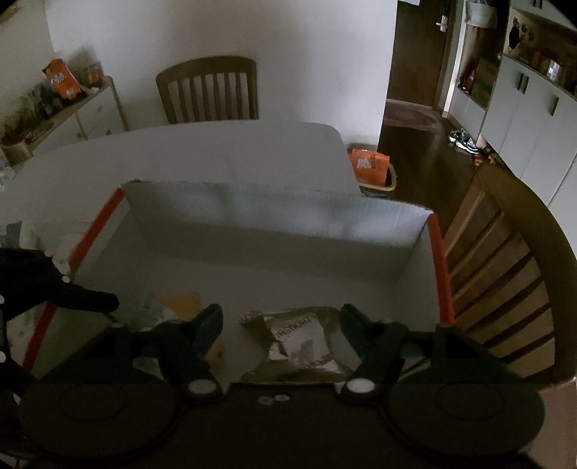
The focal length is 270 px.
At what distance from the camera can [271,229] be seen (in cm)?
23.2

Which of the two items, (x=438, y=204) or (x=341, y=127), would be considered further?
(x=438, y=204)

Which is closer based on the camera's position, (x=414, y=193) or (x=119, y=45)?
(x=119, y=45)

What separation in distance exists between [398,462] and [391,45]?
1.234m

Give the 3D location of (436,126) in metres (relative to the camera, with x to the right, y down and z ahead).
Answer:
(1.476, -1.149, 2.081)

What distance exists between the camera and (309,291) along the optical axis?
0.870 ft

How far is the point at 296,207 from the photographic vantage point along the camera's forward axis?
0.208 meters

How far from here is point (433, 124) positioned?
2.104 metres

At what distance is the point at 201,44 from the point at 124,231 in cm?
105.8

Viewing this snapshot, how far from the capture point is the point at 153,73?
3.090ft

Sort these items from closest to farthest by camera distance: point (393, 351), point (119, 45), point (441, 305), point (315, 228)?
point (393, 351), point (441, 305), point (315, 228), point (119, 45)

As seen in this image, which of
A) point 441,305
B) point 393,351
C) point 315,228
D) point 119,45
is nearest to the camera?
point 393,351

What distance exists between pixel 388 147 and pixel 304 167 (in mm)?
1760

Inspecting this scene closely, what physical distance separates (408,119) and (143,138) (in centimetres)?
239.6

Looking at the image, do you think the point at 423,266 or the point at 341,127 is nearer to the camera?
the point at 423,266

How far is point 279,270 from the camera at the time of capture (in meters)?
0.276

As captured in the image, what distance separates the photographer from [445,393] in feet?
0.149

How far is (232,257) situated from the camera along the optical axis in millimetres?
273

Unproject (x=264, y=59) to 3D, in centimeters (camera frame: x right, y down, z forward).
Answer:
(-7.5, -77.6, 91.9)

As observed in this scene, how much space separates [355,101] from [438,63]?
199.8 centimetres

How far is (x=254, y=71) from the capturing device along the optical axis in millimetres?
896

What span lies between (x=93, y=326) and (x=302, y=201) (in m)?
0.212

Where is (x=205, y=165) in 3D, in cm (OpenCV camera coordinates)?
(-12.7, -13.3, 41.2)
